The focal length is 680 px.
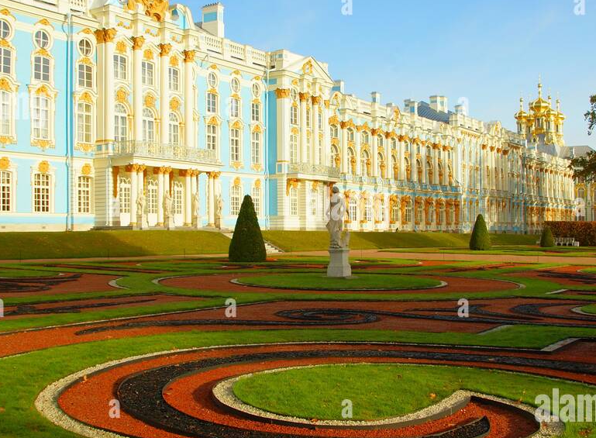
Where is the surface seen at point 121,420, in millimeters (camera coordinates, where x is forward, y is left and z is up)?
(6590, 1679, -1924)

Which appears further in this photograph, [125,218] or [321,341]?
[125,218]

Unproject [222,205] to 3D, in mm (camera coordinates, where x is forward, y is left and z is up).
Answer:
(54371, 5858, 1010)

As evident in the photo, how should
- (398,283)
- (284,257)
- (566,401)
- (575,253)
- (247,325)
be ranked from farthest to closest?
(575,253)
(284,257)
(398,283)
(247,325)
(566,401)

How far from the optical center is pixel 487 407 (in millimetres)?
6965

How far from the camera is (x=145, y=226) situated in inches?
1796

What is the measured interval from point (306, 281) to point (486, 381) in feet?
43.1

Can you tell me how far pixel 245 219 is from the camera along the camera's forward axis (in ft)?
104

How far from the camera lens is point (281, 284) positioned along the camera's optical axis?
2014 cm

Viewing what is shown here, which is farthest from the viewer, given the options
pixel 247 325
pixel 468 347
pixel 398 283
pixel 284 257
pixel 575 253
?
pixel 575 253

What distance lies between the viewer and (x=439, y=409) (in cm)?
667

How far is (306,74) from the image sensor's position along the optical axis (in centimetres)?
6163

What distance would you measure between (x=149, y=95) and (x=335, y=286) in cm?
3298

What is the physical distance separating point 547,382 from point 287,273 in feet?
56.6

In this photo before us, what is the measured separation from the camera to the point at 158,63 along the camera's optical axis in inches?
1945

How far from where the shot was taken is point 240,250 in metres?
31.4

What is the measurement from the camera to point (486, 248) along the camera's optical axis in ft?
154

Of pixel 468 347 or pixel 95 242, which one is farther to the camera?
pixel 95 242

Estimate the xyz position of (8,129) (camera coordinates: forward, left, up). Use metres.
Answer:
(41.90, 17.02, 5.26)

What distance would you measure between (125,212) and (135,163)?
11.8ft

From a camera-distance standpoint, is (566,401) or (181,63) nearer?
(566,401)

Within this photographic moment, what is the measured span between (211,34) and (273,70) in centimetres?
622

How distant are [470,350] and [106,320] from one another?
22.3 feet
